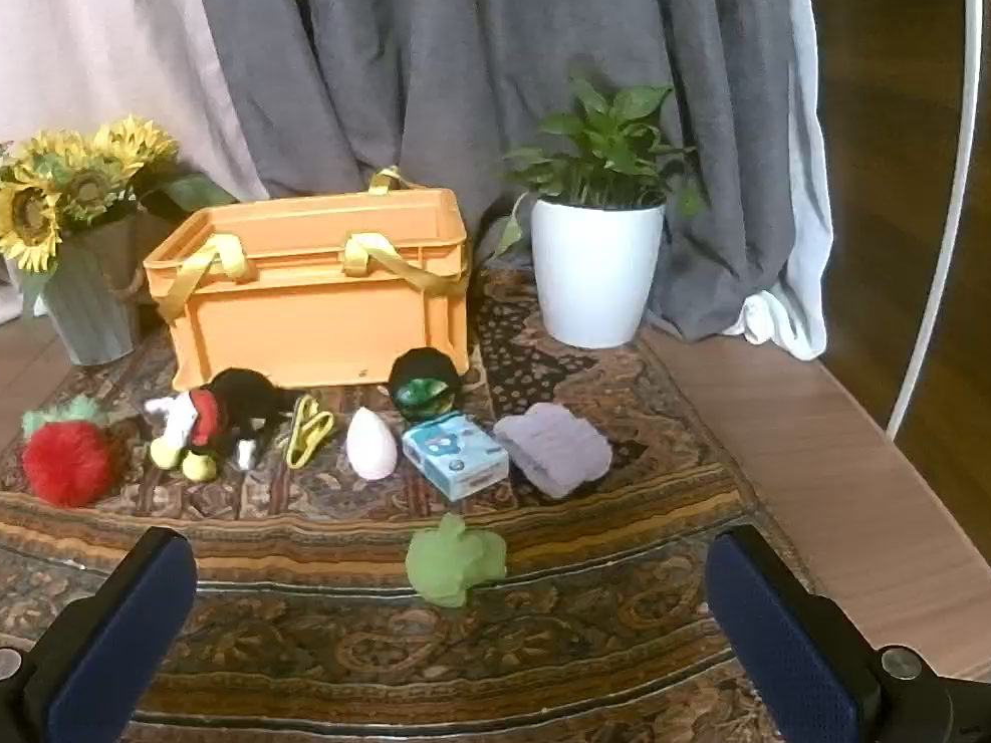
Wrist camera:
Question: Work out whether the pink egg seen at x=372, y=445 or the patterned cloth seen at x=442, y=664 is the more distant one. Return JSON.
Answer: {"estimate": "pink egg"}

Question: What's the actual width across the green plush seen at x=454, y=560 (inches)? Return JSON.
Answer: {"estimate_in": 2.5}

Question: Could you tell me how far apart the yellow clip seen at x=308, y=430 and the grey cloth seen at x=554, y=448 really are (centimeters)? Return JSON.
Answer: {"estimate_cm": 20.1}

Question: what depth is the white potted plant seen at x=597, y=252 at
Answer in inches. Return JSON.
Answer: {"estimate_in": 22.9}

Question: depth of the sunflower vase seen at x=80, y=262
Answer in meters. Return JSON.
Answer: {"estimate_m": 0.572}

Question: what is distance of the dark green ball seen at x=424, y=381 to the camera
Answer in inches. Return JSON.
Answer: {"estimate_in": 20.1}

